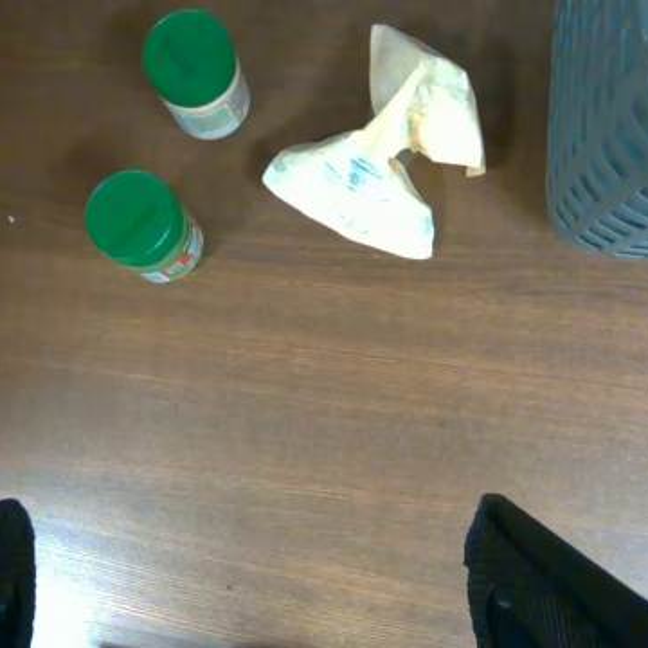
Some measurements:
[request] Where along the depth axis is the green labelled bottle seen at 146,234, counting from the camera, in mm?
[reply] About 410 mm.
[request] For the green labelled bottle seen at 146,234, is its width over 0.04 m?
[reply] yes
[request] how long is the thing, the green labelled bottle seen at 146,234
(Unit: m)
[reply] 0.096 m or so.
